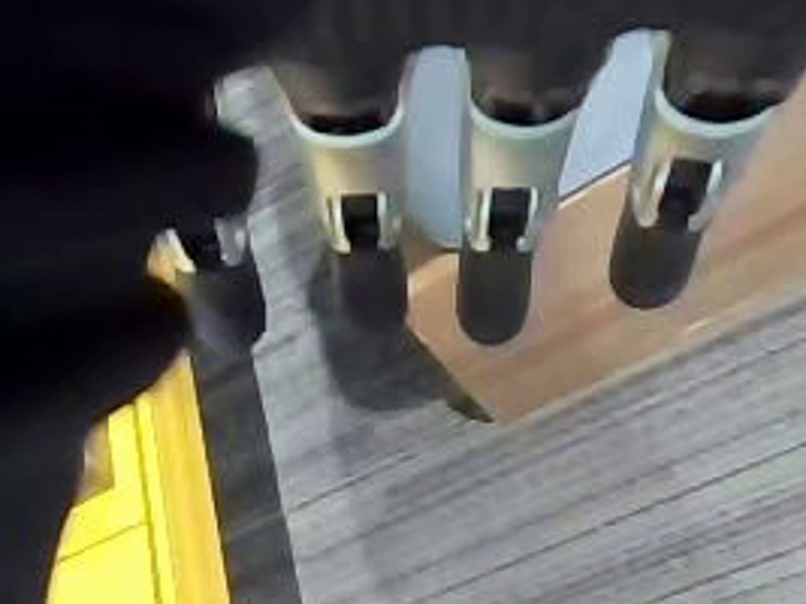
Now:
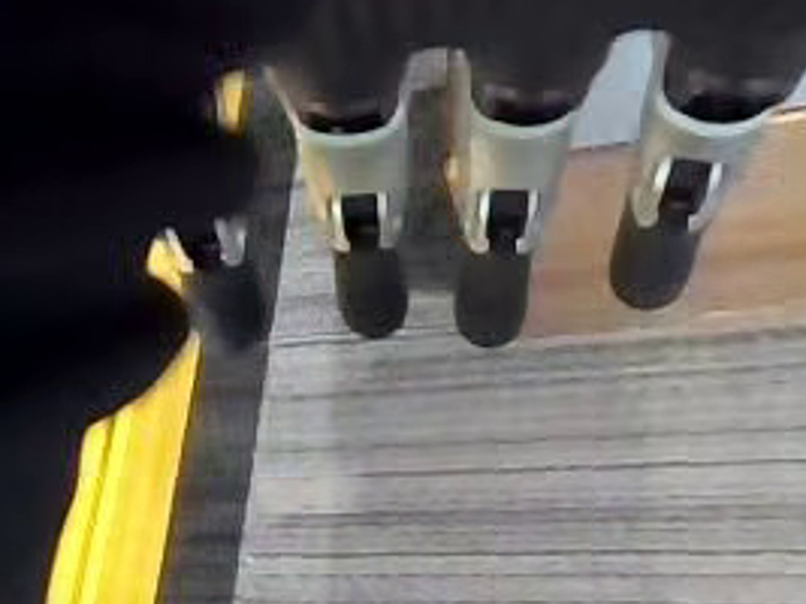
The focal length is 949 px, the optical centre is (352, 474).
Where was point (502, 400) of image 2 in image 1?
[520, 482]
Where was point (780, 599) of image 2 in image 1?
out of view
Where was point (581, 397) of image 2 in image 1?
[592, 450]
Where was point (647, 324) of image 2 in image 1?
[634, 357]
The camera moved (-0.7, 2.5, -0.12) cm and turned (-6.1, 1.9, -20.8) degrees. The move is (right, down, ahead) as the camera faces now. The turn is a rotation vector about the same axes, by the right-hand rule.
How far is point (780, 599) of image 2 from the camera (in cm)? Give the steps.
Match in image 1: out of view, so can't triangulate
Depth ≈ 58.8 cm
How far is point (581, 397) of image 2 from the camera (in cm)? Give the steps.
Match in image 1: (592, 450)
Lens distortion: small
With the camera's turn undone = (592, 450) rotated by (6.1, -1.9, 20.8) degrees = (571, 432)
Parallax in y = 432 - 397 = 35 px
Pixels from centre = 432 - 474 = -42 px
Depth = (focal length · move down - pixels from centre · move ahead) / parallax = (949 · 2.5 - (-42) · (-0.12)) / 35 = (2372.5 - 5.04) / 35 = 2367.46 / 35 = 67.6 cm
